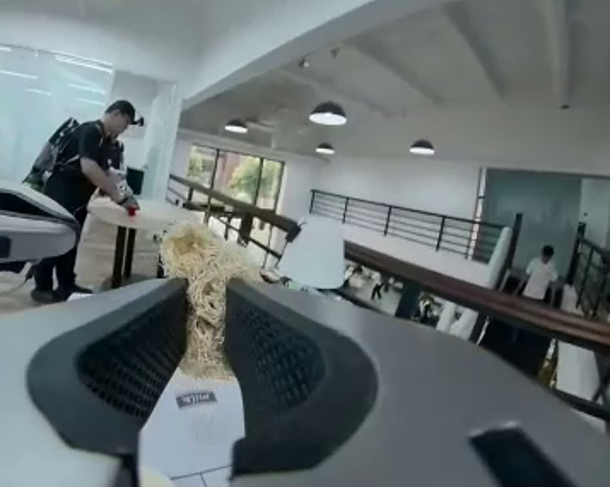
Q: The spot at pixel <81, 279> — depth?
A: approx. 1.821 m
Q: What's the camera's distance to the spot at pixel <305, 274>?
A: approx. 0.821 m
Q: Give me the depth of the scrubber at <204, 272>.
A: approx. 0.112 m
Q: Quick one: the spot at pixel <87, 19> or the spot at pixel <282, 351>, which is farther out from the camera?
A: the spot at pixel <87, 19>
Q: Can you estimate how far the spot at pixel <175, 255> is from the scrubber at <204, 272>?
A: approx. 0.017 m
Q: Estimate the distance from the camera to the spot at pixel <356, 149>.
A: approx. 6.541 m
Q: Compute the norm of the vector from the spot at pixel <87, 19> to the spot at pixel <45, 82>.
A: approx. 1.014 m
